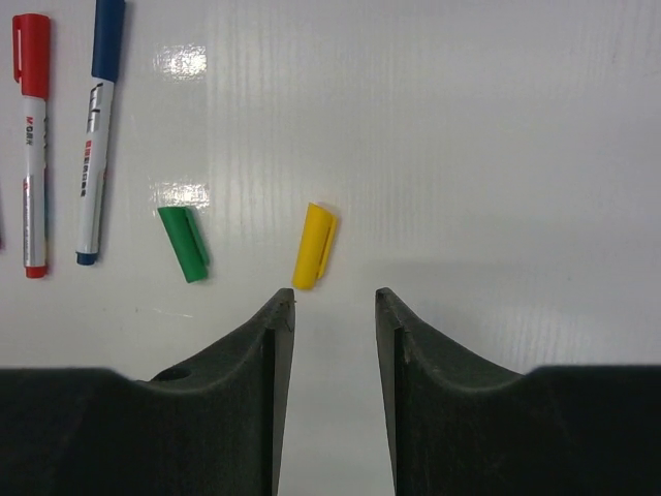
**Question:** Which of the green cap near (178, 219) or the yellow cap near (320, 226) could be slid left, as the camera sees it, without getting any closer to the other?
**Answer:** The green cap.

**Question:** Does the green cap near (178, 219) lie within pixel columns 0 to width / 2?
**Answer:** Yes.

